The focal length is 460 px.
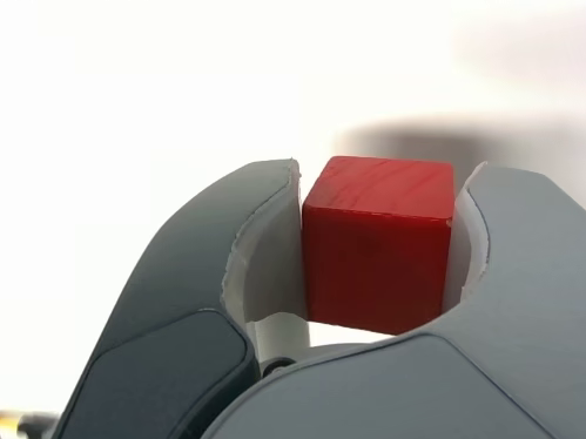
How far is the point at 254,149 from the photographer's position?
0.775 ft

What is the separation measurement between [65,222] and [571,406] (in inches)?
12.29

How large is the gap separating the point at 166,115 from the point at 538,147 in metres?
0.18

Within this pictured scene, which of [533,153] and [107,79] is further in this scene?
[107,79]

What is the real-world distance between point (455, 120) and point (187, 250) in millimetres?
150

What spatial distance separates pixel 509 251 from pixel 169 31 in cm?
20.2

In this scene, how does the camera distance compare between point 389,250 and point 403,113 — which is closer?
point 389,250

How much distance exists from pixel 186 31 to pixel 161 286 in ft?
0.57

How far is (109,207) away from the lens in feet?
0.94

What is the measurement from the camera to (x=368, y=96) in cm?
20.6

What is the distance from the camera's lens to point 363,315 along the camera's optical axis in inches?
5.10

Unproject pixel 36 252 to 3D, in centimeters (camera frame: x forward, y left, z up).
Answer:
(32.8, 18.3, -2.4)

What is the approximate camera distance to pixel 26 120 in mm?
278

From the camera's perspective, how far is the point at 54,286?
1.107 feet

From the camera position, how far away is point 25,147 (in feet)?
0.94

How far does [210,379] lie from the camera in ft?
0.22

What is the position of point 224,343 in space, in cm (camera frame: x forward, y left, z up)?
(7.1, 1.0, -1.9)

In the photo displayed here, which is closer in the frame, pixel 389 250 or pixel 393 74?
pixel 389 250

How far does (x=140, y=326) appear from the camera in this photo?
0.248 ft

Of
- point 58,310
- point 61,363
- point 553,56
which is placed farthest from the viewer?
point 61,363

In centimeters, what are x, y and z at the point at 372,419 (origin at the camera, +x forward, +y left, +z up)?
(5.5, -0.9, -2.4)

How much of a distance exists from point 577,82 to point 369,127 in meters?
0.09

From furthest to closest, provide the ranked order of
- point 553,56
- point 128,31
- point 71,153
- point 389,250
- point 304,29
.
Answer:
1. point 71,153
2. point 128,31
3. point 304,29
4. point 553,56
5. point 389,250
